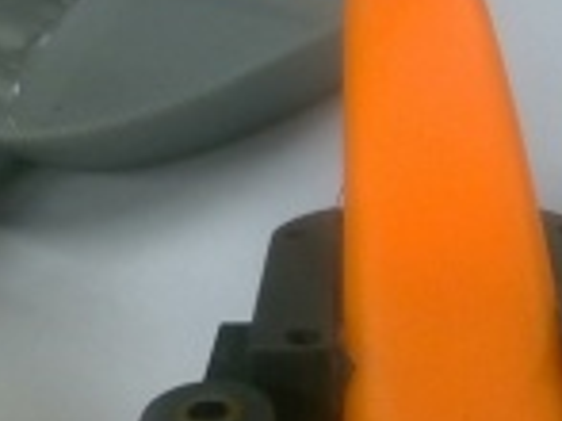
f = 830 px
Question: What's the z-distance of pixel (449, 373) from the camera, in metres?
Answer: 0.077 metres.

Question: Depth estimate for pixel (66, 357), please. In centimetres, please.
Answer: 21.9 centimetres.

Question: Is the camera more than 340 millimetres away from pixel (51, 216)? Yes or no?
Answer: No.

